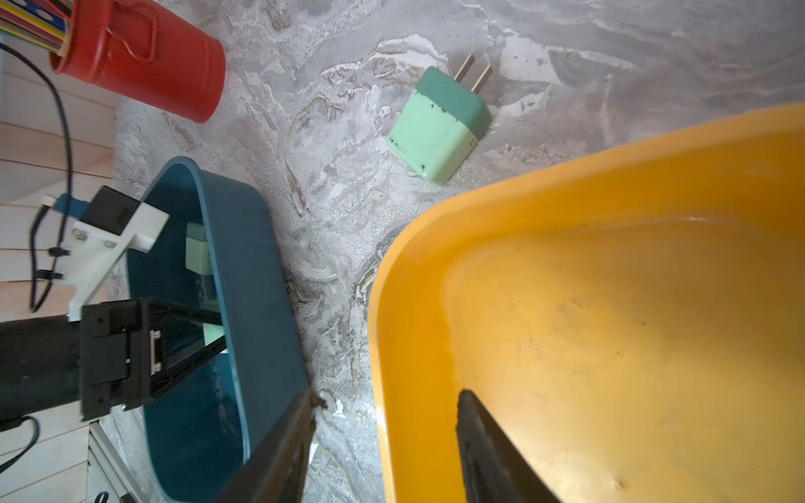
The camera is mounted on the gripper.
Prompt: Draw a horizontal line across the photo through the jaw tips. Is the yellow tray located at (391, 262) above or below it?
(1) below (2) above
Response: 2

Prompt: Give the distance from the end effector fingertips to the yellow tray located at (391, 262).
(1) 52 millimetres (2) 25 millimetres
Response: 1

